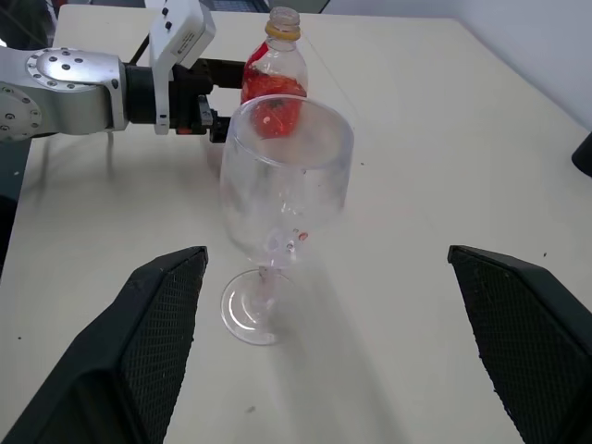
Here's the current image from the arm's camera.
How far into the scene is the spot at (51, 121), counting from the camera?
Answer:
About 28.9 centimeters from the camera.
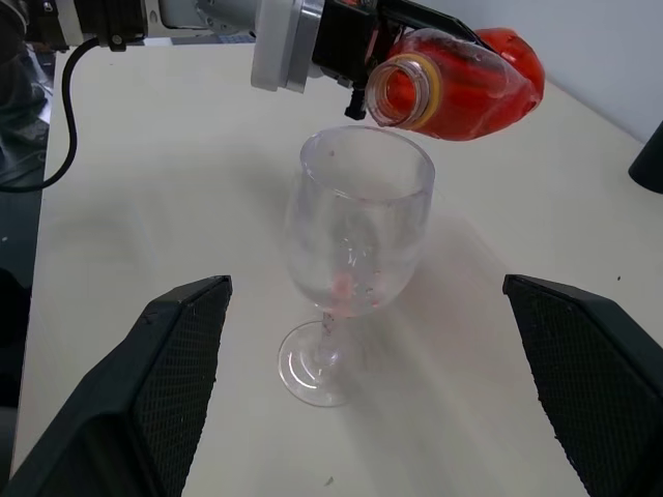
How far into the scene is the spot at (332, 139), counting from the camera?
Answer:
About 18.6 centimeters from the camera.
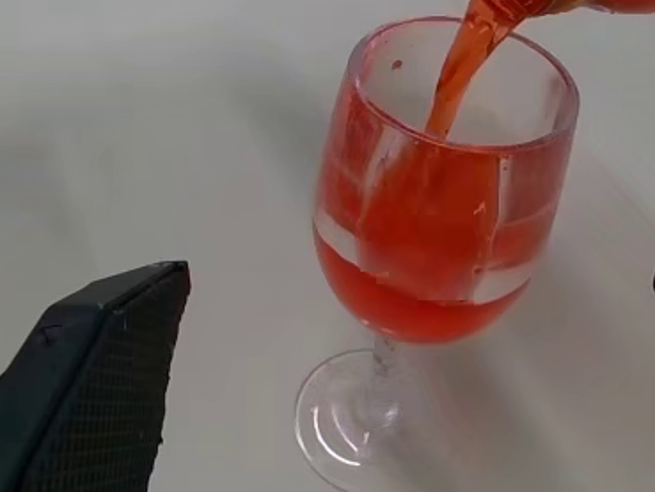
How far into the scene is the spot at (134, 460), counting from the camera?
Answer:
About 8.3 centimeters from the camera.
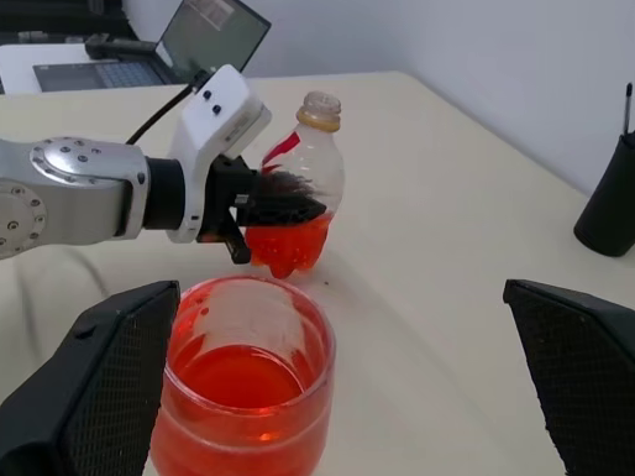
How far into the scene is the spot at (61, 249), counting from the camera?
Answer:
About 40.8 centimeters from the camera.
